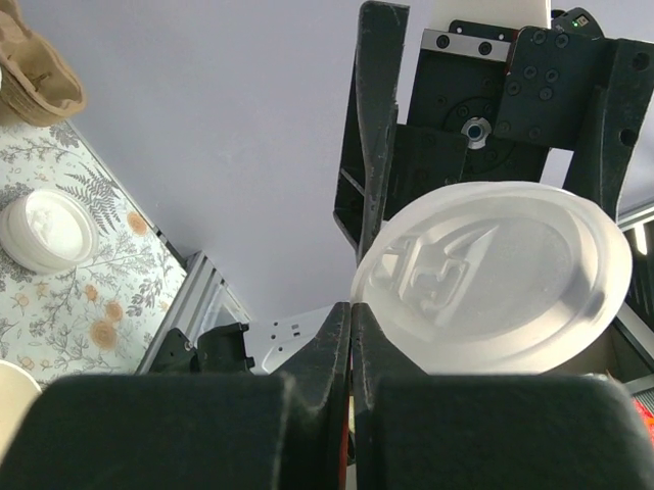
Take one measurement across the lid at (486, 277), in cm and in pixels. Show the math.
Actual span ~ 9.5 cm
Opposite edges: (355, 277), (629, 277)
Span in pixels = 629 - 355 = 274 px
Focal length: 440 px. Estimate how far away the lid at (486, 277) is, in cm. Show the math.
Distance from the camera = focal length * actual span / span in pixels = 440 * 9.5 / 274 = 15.3 cm
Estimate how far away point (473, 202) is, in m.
0.140
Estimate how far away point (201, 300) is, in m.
0.782
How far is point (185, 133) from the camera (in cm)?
73.6
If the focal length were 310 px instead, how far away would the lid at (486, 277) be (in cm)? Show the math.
Distance from the camera = focal length * actual span / span in pixels = 310 * 9.5 / 274 = 10.7 cm
